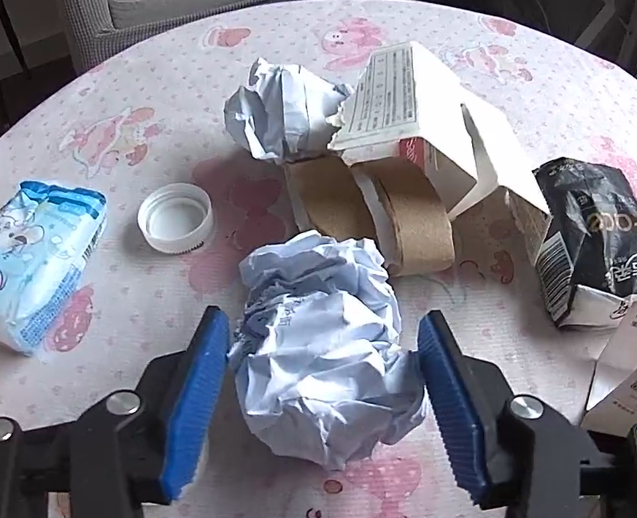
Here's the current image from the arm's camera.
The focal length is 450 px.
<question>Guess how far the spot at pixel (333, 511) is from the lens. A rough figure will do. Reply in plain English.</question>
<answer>The spot at pixel (333, 511) is at a depth of 0.12 m.</answer>
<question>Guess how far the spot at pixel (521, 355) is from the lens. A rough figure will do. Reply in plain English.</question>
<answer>The spot at pixel (521, 355) is at a depth of 0.15 m.</answer>
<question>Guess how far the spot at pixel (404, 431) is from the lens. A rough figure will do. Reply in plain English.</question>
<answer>The spot at pixel (404, 431) is at a depth of 0.11 m.</answer>
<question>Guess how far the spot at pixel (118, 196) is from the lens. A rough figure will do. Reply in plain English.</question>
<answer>The spot at pixel (118, 196) is at a depth of 0.19 m.</answer>
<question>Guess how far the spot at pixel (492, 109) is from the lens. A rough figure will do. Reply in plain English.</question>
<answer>The spot at pixel (492, 109) is at a depth of 0.18 m.</answer>
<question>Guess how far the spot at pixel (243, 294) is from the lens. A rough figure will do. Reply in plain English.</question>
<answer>The spot at pixel (243, 294) is at a depth of 0.16 m.</answer>
